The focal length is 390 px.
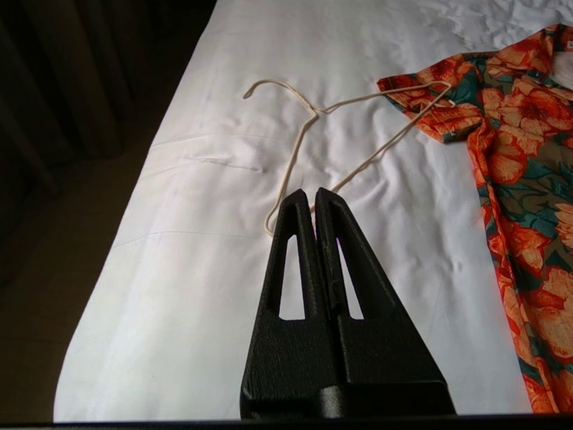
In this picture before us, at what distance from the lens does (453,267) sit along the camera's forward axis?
1.299ft

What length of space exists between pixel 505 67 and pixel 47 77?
3.466 feet

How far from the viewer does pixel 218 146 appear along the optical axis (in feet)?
1.55

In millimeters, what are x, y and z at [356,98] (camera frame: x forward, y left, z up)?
(578, -103, 171)

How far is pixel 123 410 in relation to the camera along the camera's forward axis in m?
0.27

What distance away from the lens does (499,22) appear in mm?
757

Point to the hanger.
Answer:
(337, 137)

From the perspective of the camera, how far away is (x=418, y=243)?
1.350ft

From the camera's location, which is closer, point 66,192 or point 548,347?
point 548,347

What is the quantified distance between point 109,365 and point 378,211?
11.96 inches

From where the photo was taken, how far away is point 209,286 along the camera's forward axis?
34.6 centimetres

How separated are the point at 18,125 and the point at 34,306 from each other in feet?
1.36

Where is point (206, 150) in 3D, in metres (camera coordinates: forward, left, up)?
(0.464, 0.096, 0.078)

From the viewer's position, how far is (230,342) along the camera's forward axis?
0.31 meters

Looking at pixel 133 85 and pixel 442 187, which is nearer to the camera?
pixel 442 187

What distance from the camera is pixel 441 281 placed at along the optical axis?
1.260 feet

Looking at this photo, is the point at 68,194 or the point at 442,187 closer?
the point at 442,187

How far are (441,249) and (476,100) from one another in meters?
0.30

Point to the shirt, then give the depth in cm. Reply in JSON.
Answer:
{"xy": [570, 180], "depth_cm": 47.9}
